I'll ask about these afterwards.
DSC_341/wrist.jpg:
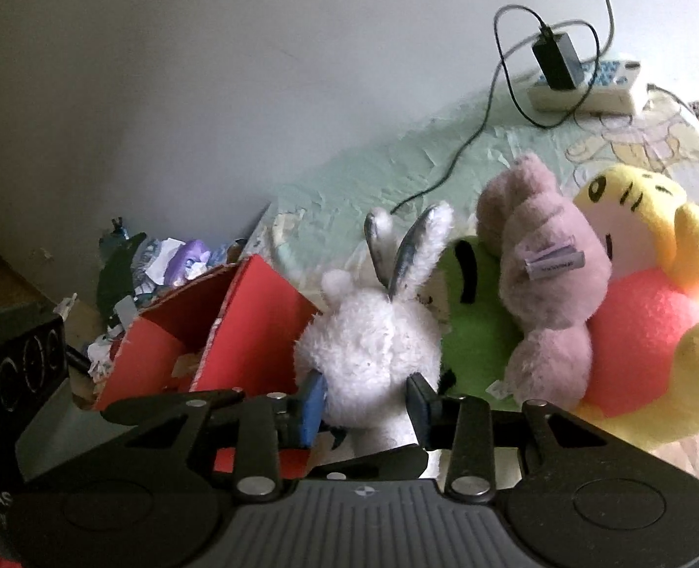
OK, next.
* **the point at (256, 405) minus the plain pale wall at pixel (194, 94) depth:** -53.5 centimetres
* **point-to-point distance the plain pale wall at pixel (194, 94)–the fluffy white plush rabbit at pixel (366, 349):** 71.5 centimetres
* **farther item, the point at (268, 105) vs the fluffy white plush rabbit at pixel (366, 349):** The point at (268, 105)
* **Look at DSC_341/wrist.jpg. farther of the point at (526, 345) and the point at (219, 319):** The point at (219, 319)
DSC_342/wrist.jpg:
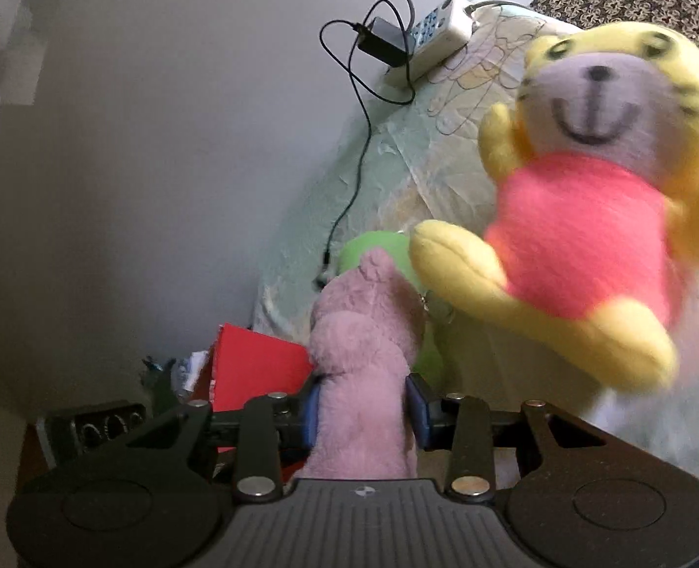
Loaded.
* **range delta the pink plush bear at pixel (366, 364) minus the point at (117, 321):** -84.0 centimetres
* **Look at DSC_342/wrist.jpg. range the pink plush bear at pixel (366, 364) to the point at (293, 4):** 59.2 centimetres
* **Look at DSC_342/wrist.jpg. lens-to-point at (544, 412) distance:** 7.5 centimetres
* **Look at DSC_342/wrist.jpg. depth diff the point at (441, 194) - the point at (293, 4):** -13.5 centimetres
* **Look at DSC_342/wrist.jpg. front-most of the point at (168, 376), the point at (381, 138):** The point at (381, 138)
